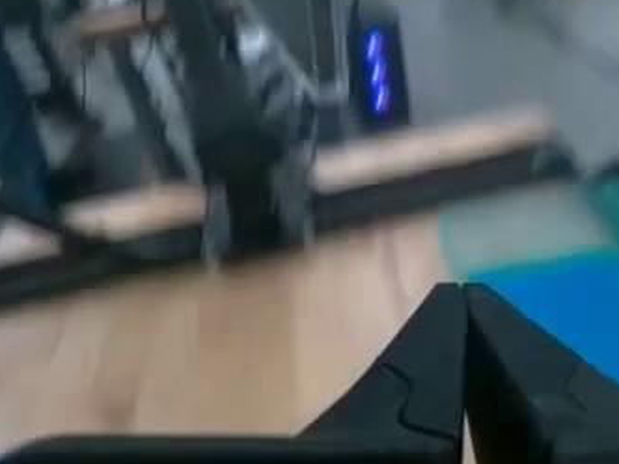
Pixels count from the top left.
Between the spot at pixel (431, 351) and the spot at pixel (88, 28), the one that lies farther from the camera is the spot at pixel (88, 28).
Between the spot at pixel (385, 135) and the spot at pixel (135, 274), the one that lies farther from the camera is the spot at pixel (385, 135).
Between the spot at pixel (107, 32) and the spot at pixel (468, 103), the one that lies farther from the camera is the spot at pixel (468, 103).
